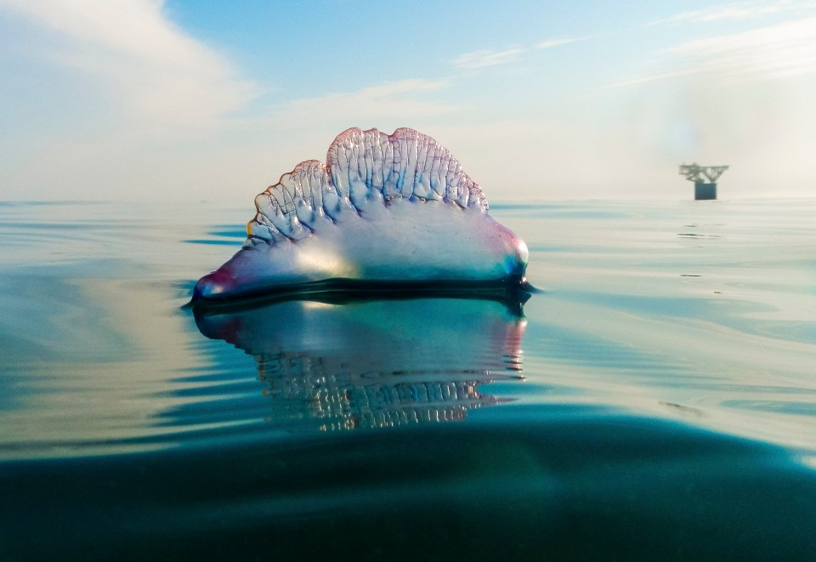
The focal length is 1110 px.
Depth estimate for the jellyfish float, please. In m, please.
0.638 metres
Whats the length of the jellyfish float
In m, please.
0.190 metres
